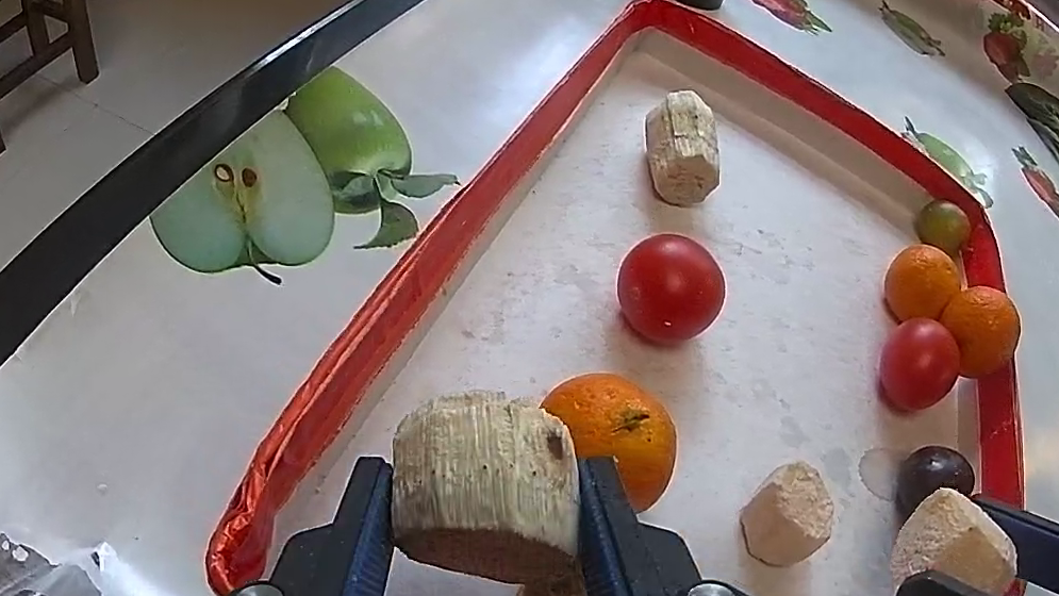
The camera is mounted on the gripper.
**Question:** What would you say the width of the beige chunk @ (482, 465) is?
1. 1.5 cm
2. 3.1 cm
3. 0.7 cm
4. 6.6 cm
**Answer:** 2

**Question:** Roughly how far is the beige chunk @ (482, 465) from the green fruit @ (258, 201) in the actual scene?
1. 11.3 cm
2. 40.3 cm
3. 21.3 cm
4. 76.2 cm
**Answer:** 1

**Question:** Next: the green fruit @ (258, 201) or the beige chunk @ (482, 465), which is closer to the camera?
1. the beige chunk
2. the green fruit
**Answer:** 1

